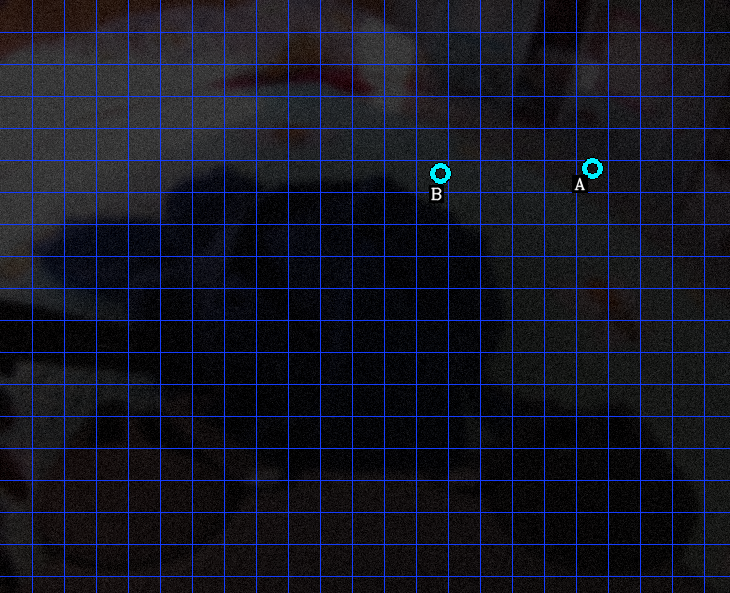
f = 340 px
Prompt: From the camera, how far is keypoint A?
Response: Estimated at 89.9 cm.

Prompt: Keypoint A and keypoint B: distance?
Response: Roughly 78.4 cm.

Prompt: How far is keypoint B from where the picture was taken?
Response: Roughly 51.1 cm.

